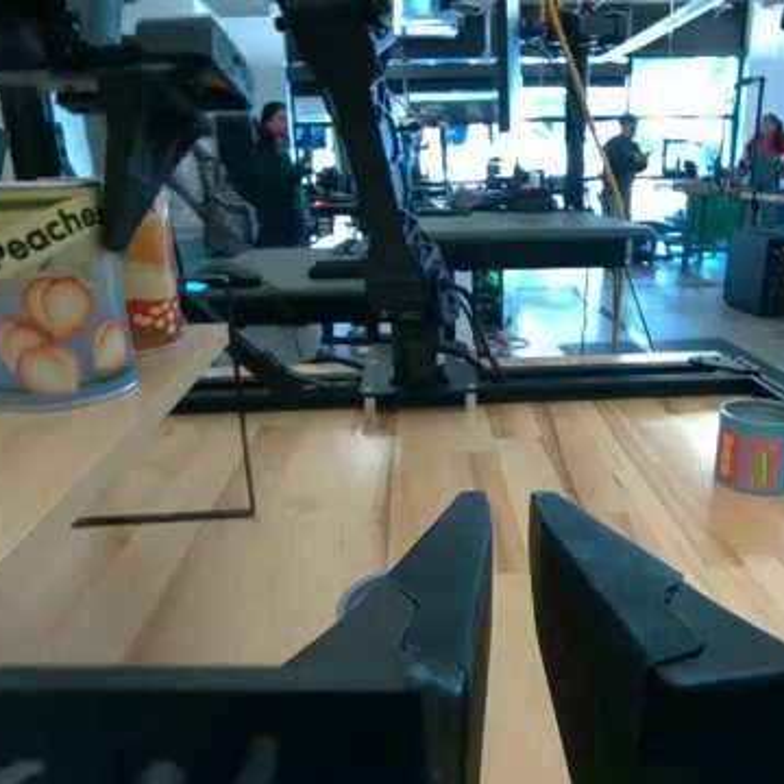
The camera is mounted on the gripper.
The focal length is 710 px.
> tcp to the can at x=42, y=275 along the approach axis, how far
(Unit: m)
0.204 m
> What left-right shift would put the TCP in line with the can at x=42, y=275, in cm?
18.9 cm left
